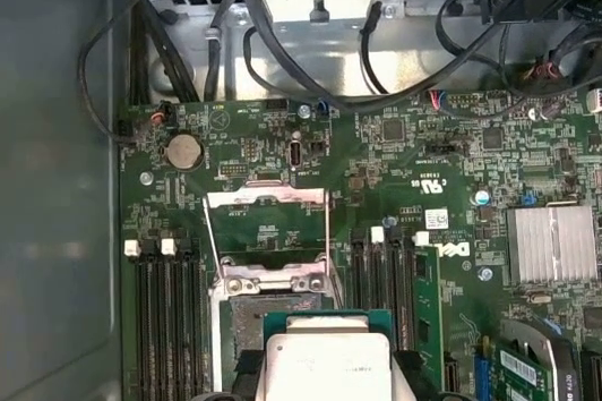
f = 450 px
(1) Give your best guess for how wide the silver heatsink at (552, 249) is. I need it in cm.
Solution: 4.6
